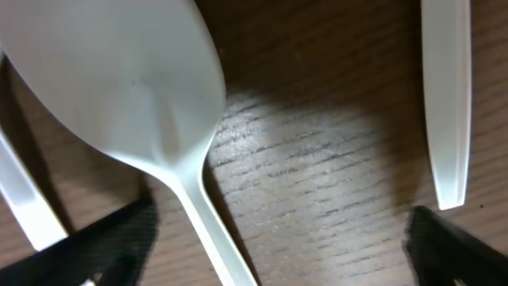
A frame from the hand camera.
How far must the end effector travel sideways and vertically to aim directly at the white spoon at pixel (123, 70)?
3.3 centimetres left and 5.3 centimetres up, then it's aligned.
